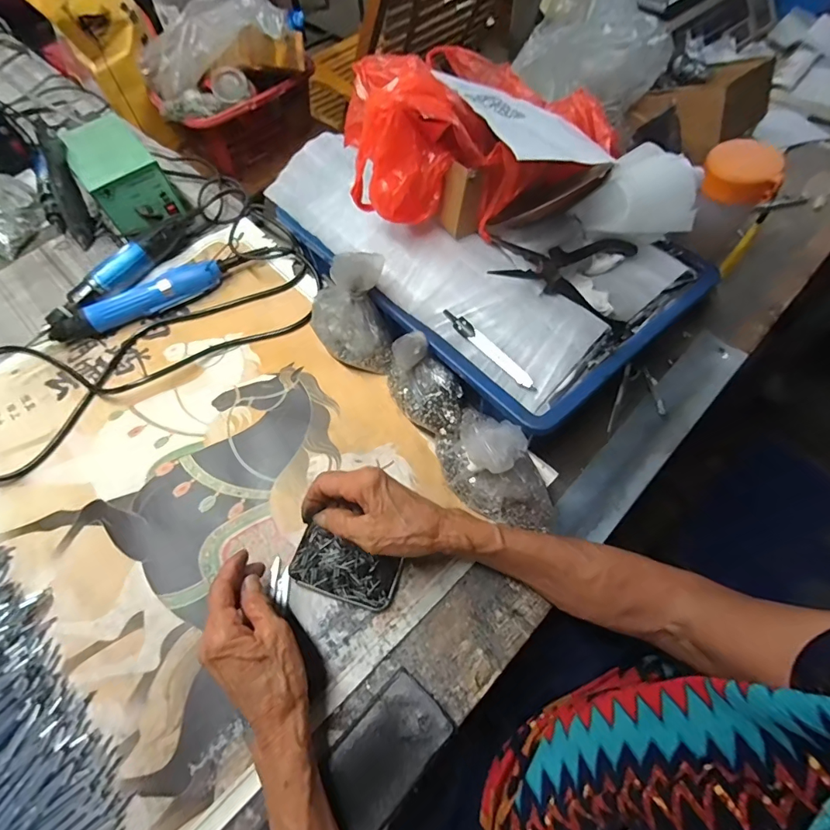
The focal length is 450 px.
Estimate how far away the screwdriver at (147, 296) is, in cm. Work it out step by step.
Edges: (48, 333), (226, 269)
Actual size across the line of sight: about 23.6 cm
Size in the image = sqrt((226 - 48)^2 + (333 - 269)^2) = 189 px
Distance = focal length * actual size / size in the image = 450 * 23.6 / 189 = 56.2 cm
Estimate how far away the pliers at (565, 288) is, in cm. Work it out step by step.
Edges: (493, 236), (630, 257)
Actual size across the line of sight: about 13.1 cm
Size in the image = sqrt((630 - 493)^2 + (257 - 236)^2) = 139 px
Distance = focal length * actual size / size in the image = 450 * 13.1 / 139 = 42.4 cm
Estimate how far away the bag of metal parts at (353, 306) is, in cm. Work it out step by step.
Edges: (348, 252), (360, 370)
Actual size across the line of sight: about 12.6 cm
Size in the image = sqrt((360 - 348)^2 + (370 - 252)^2) = 119 px
Distance = focal length * actual size / size in the image = 450 * 12.6 / 119 = 47.6 cm
